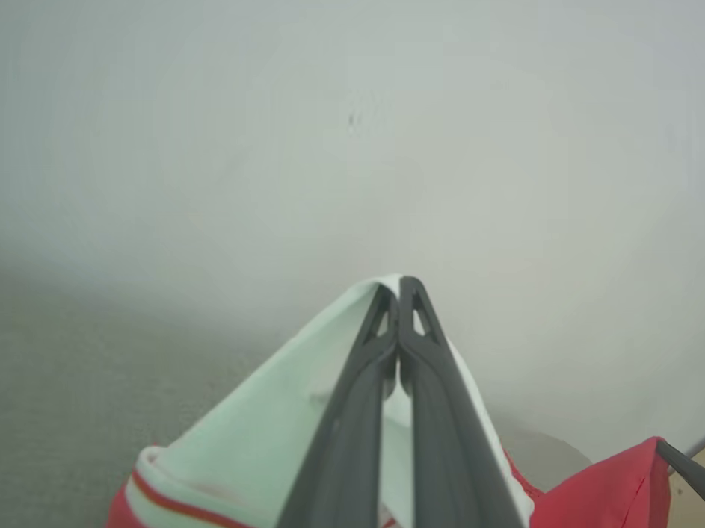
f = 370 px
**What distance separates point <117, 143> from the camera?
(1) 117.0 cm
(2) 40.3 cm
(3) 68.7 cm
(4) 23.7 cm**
2

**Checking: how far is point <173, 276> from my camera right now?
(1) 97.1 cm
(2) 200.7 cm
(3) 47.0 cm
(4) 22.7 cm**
3

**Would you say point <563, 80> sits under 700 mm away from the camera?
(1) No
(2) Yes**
2

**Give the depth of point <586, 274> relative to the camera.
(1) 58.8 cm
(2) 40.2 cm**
1

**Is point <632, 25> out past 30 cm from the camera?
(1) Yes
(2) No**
1

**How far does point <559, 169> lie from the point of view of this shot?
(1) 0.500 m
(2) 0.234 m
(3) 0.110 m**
1

